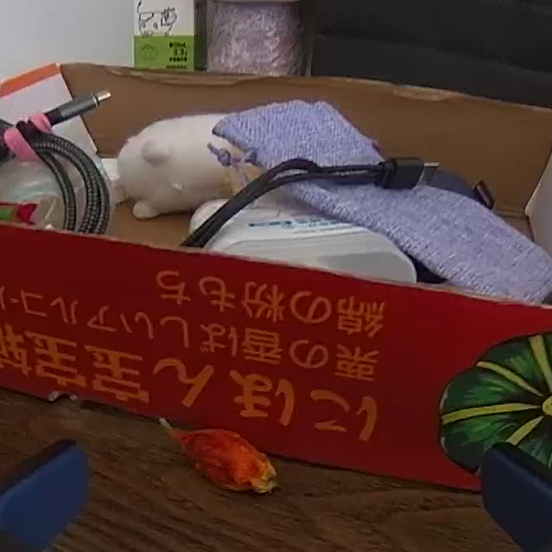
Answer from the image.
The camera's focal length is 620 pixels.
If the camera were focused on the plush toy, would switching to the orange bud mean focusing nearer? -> Yes
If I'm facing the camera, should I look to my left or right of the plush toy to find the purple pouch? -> Left
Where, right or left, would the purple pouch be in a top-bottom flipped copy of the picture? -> Right
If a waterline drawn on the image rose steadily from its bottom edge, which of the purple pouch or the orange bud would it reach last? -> The purple pouch
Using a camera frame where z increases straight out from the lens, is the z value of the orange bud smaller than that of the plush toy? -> Yes
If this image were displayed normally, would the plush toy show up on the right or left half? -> Left
